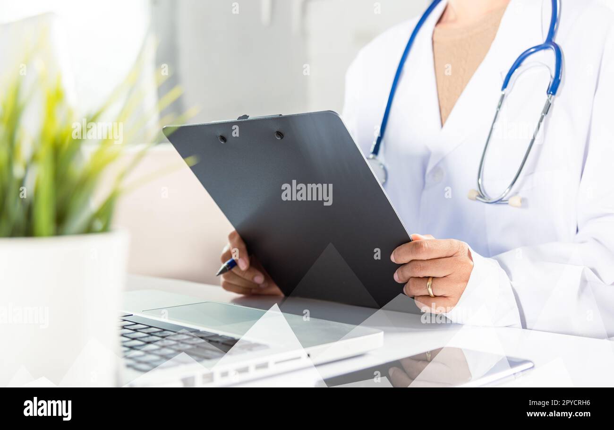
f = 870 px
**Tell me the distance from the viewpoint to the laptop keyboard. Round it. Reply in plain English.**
The distance between the lens and the laptop keyboard is 87 cm.

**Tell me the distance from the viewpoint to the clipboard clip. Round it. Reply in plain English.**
The distance between the lens and the clipboard clip is 102 cm.

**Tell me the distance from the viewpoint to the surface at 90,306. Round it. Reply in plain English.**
The distance between the lens and the surface at 90,306 is 72 cm.

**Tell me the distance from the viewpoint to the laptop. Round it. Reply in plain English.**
The distance between the lens and the laptop is 88 cm.

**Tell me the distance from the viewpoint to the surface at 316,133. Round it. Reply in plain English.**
The distance between the lens and the surface at 316,133 is 99 cm.

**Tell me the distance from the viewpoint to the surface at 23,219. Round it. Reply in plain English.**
The distance between the lens and the surface at 23,219 is 71 cm.

